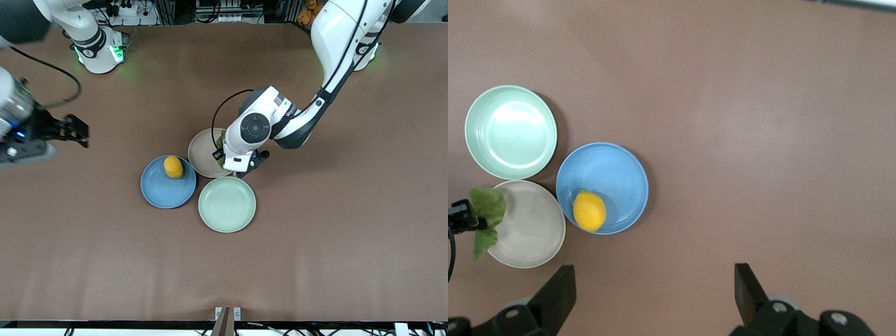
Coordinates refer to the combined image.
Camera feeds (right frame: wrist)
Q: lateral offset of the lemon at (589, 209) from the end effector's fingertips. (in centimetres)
Left: 15.2 centimetres.

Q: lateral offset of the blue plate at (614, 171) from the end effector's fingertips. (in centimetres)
Left: 11.3 centimetres.

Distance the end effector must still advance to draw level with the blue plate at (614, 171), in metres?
0.423 metres.

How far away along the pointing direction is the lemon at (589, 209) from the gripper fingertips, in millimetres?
368 millimetres.

